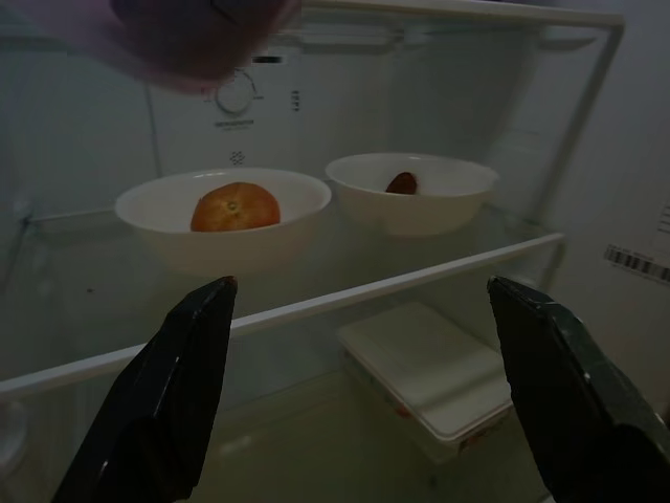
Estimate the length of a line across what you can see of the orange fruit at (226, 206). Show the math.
Actual size ≈ 5.5 cm
Endpoints: (195, 210), (277, 202)
Size in the image = √((277 - 195)² + (210 - 202)²) = 82 px
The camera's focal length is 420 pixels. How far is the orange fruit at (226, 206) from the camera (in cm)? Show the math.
Distance from the camera = focal length · actual size / size in the image = 420 · 5.5 / 82 = 28.2 cm
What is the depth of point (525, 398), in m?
0.084
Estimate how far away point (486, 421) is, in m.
0.420
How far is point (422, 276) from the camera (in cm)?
31.1
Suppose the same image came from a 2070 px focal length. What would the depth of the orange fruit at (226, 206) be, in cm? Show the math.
Distance from the camera = focal length · actual size / size in the image = 2070 · 5.5 / 82 = 138.8 cm
